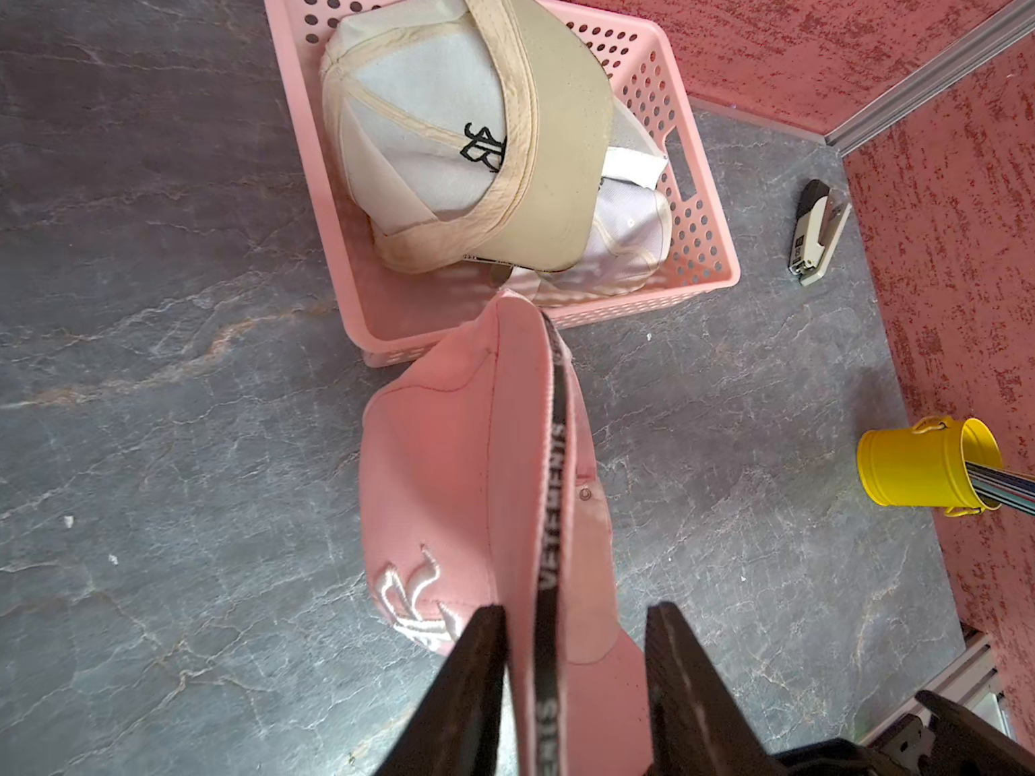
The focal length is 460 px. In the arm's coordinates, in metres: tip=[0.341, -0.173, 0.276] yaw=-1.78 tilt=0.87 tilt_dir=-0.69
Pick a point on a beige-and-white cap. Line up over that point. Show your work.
Beige-and-white cap: pixel (536, 108)
Spot straight below the gripper: (397, 543)
Gap right in the picture: about 0.065 m
Gap up in the picture: about 0.316 m
Picture right, in the arm's axes = (cos(yaw), sin(yaw)) = (cos(-1.78), sin(-1.78)) = (-0.208, -0.978)
Picture up, in the arm's axes = (-sin(yaw), cos(yaw)) = (0.978, -0.208)
Move = gap right * picture right + gap up * picture up = 0.065 * (-0.208, -0.978) + 0.316 * (0.978, -0.208) = (0.296, -0.129) m
Goal = tip + move = (0.341, -0.173) + (0.296, -0.129) = (0.637, -0.302) m
Length of the move = sqrt(0.296^2 + (-0.129)^2) = 0.323 m
Lined up before the move (within 0.02 m)? 0.323 >= 0.02, so no
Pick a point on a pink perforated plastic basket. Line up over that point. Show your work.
Pink perforated plastic basket: pixel (698, 234)
Spot straight below the gripper: (397, 543)
Gap right in the picture: about 0.246 m
Gap up in the picture: about 0.265 m
Picture right, in the arm's axes = (cos(yaw), sin(yaw)) = (cos(-1.78), sin(-1.78)) = (-0.208, -0.978)
Picture up, in the arm's axes = (-sin(yaw), cos(yaw)) = (0.978, -0.208)
Move = gap right * picture right + gap up * picture up = 0.246 * (-0.208, -0.978) + 0.265 * (0.978, -0.208) = (0.208, -0.296) m
Goal = tip + move = (0.341, -0.173) + (0.208, -0.296) = (0.549, -0.469) m
Length of the move = sqrt(0.208^2 + (-0.296)^2) = 0.362 m
Lined up before the move (within 0.02 m)? 0.362 >= 0.02, so no
